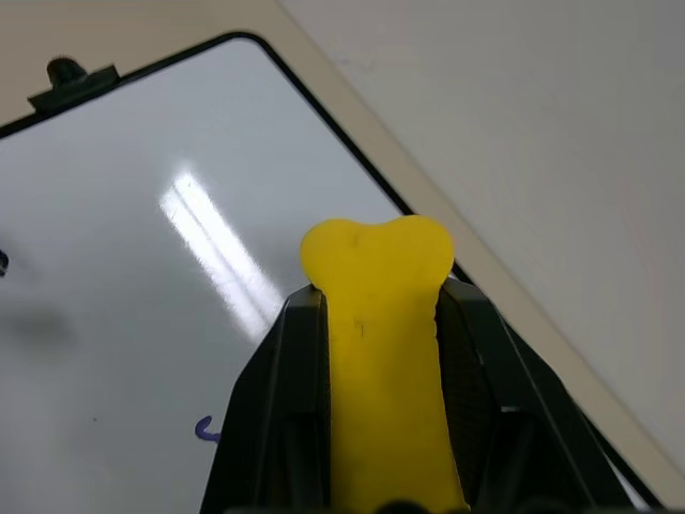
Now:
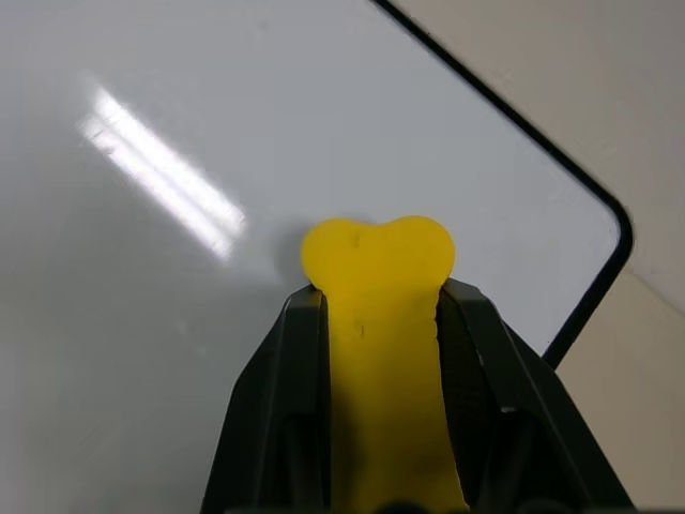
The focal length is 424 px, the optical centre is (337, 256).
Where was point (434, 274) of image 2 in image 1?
moved
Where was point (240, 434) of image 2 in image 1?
on the gripper
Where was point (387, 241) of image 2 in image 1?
moved
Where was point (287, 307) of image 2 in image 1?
on the gripper
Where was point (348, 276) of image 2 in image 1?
moved
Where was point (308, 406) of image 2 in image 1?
on the gripper
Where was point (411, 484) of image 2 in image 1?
moved
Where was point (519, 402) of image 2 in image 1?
on the gripper
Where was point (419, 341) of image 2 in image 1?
moved
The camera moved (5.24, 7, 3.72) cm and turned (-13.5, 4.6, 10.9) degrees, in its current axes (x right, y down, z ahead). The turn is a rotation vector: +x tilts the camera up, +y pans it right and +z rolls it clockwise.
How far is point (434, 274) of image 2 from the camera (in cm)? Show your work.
In image 1: it moved, so can't triangulate
Depth: about 9.5 cm
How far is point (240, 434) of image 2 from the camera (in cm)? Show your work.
In image 1: it moves with the camera, so can't triangulate
Depth: about 6.1 cm
